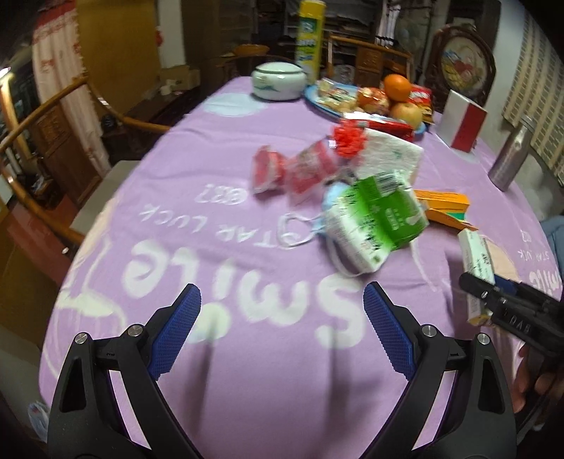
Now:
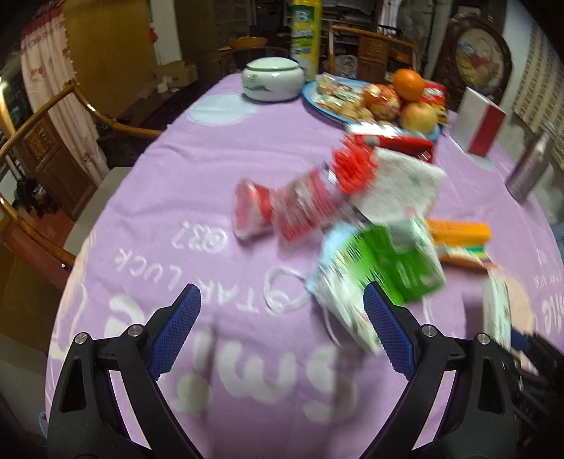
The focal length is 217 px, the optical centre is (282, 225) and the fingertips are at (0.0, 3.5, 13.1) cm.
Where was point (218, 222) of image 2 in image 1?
[238, 183]
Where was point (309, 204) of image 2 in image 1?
[314, 164]
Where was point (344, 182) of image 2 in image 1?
[342, 149]
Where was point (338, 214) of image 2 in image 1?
[337, 174]
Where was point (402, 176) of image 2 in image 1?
[387, 151]
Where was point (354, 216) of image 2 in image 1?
[349, 177]
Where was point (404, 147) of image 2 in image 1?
[389, 129]
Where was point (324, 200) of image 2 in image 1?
[326, 162]
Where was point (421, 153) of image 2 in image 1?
[403, 135]
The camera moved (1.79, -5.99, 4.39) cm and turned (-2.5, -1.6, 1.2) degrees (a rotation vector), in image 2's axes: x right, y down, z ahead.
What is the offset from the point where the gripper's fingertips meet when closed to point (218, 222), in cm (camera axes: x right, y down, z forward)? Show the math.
Match in image 1: (238, 183)
Lens distortion: small
Without the rotation = (238, 183) rotated by (2.5, 1.6, -1.2) degrees = (243, 174)
Disparity in y = 174 − 222 = -48 px
Pixels from centre = 174 − 225 = -51 px
Depth = (focal length × move down − pixels from centre × move ahead) ÷ disparity = (217 × (-5.99) − (-51) × 4.39) ÷ (-48) = (-1299.83 − (-223.89)) ÷ (-48) = -1075.94 ÷ (-48) = 22.4 cm
Right of the camera ≈ -6.8 cm
Down from the camera ≈ -0.4 cm
Offset = (right, down, depth) − fingertips = (-6.8, -0.4, 22.4) − (0.0, 3.5, 13.1) = (-6.8, -3.9, 9.3) cm
Between the fingers? no
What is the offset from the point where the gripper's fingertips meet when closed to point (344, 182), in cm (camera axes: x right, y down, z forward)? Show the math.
Match in image 1: (342, 149)
Lens distortion: too large to triangulate
Depth ≈ 17.4 cm
Right of the camera ≈ 5.2 cm
Down from the camera ≈ -3.6 cm
Offset = (right, down, depth) − fingertips = (5.2, -3.6, 17.4) − (0.0, 3.5, 13.1) = (5.2, -7.1, 4.3) cm
Between the fingers? no
